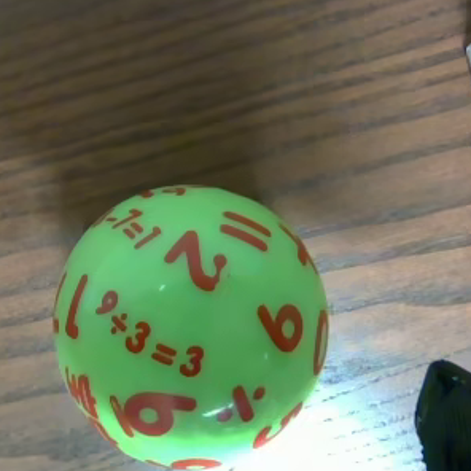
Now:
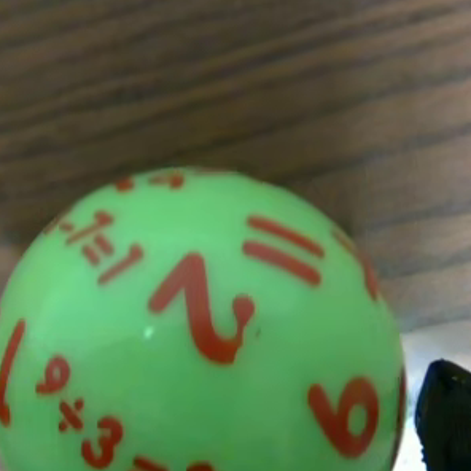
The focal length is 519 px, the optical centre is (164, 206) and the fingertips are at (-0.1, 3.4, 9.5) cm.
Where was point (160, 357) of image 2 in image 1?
[172, 288]
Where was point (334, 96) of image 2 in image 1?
[292, 137]
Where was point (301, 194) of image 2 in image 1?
[259, 201]
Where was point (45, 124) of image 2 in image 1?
[83, 156]
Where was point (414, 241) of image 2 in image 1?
[352, 242]
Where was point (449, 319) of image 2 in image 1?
[381, 301]
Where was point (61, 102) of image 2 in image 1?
[95, 140]
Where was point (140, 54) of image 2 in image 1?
[153, 107]
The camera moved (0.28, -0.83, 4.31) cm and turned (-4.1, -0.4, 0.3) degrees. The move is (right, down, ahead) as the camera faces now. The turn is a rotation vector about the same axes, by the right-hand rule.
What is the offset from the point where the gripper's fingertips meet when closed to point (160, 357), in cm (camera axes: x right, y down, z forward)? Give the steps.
Match in image 1: (172, 288)
Lens distortion: small
Without the rotation = (172, 288) rotated by (4.1, 0.4, -0.3) degrees = (176, 250)
Shift in y = 250 − 357 = -107 px
Pixels from centre = 250 − 206 = 44 px
Depth = (focal length × move down − pixels from centre × move ahead) / shift = (519 × (-0.83) − 44 × 4.31) / (-107) = (-430.77 − 189.64) / (-107) = -620.41 / (-107) = 5.8 cm
Right of the camera = (x − centre x) × depth / focal length = (160 − 164) × 5.8 / 519 = 0.0 cm
Down from the camera = (y − centre y) × depth / focal length = (357 − 206) × 5.8 / 519 = 1.7 cm
Offset = (right, down, depth) − fingertips = (0.0, 1.7, 5.8) − (-0.1, 3.4, 9.5) = (0.1, -1.7, -3.7) cm
If I closed now, would that point be between the fingertips? no
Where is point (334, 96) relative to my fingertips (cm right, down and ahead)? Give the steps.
Match in image 1: (292, 137)
Lens distortion: small
Without the rotation = (292, 137) rotated by (4.1, 0.4, -0.3) degrees = (297, 98)
Shift in x = 297 − 334 = -37 px
Pixels from centre = 297 − 164 = 133 px
Depth = (focal length × move right − pixels from centre × move ahead) / shift = (519 × 0.28 − 133 × 4.31) / (-37) = (145.32 − 573.23) / (-37) = -427.91 / (-37) = 11.6 cm
Right of the camera = (x − centre x) × depth / focal length = (334 − 164) × 11.6 / 519 = 3.8 cm
Down from the camera = (y − centre y) × depth / focal length = (96 − 206) × 11.6 / 519 = -2.5 cm
Offset = (right, down, depth) − fingertips = (3.8, -2.5, 11.6) − (-0.1, 3.4, 9.5) = (3.9, -5.9, 2.1) cm
If I closed now, would that point be between the fingertips? no
